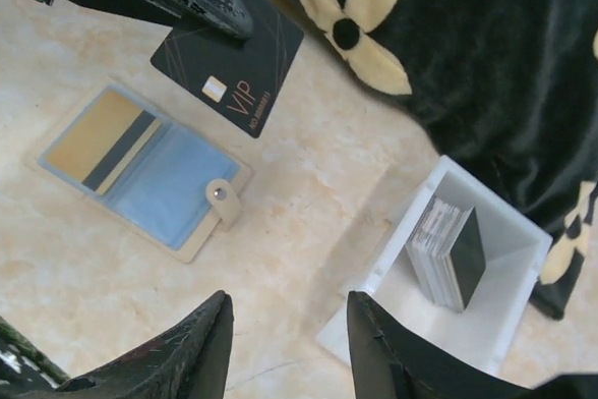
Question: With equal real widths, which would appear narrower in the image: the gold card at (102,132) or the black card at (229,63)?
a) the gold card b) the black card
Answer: a

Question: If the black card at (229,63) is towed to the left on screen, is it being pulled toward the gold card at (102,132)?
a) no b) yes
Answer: b

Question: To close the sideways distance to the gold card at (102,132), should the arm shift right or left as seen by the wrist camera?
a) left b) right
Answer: a

